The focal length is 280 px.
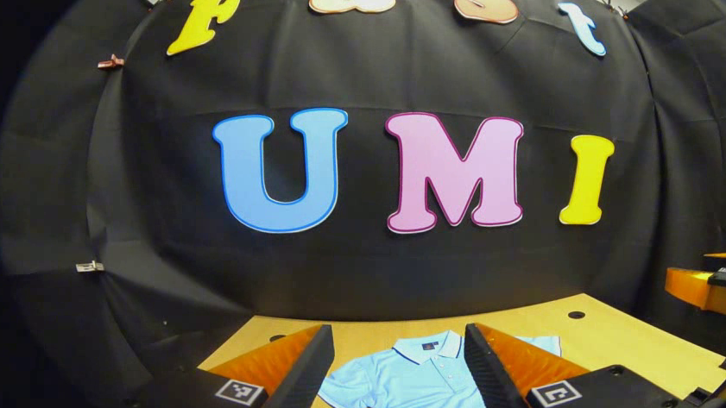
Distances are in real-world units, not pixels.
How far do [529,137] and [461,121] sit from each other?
0.189 m

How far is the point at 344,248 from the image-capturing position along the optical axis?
66.1 centimetres

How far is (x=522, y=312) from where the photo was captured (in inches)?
26.16

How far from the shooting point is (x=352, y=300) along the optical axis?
709 mm

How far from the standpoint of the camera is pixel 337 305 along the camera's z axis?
72.0cm

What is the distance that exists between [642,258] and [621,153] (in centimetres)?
43.7

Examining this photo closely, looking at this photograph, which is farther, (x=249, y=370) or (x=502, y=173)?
(x=502, y=173)

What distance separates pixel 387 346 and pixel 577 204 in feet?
2.192

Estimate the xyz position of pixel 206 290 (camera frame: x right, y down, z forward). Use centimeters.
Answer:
(-47.6, 28.3, 69.9)

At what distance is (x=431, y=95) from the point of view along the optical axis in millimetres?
606

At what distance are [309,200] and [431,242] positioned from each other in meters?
0.307

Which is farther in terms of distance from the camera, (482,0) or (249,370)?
(482,0)

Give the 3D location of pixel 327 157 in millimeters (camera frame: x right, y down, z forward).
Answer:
(-82, -118, 619)

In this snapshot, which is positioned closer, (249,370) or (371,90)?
(249,370)

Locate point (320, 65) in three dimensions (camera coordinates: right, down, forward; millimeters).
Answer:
(-116, -379, 598)

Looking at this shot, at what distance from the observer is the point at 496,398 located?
0.243ft

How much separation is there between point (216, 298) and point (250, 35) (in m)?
0.837

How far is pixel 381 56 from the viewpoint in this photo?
601 mm

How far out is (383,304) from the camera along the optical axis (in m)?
0.706

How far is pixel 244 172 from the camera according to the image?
2.035ft

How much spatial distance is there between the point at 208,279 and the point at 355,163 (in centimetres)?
56.1
